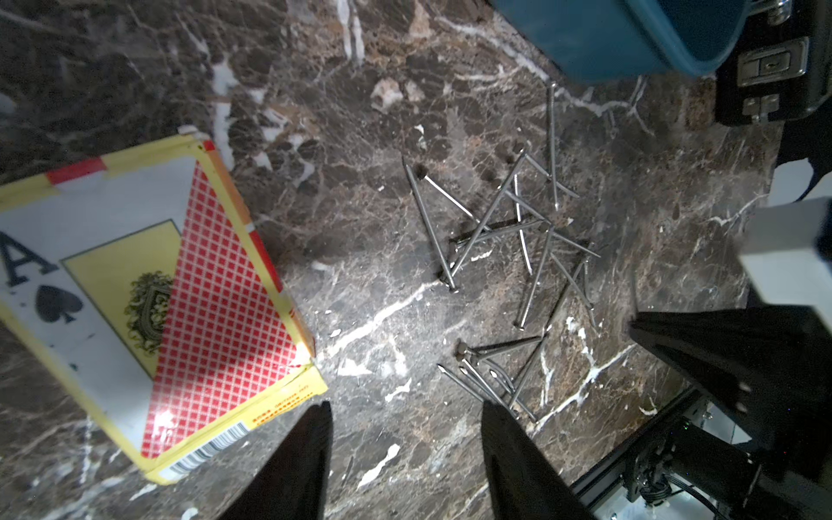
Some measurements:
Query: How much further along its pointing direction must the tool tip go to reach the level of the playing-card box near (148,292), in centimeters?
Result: Approximately 1.6 centimeters
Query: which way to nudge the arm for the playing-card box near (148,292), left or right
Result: Left
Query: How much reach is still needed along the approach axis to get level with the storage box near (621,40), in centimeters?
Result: Approximately 10.3 centimeters
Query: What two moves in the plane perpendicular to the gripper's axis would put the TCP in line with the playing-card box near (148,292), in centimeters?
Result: Left: 8.4 centimeters, then up: 3.5 centimeters
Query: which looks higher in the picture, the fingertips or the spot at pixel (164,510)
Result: The fingertips
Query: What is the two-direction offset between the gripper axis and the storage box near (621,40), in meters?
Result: Right: 0.101 meters, then up: 0.110 meters
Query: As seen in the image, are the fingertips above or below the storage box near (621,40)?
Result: Below
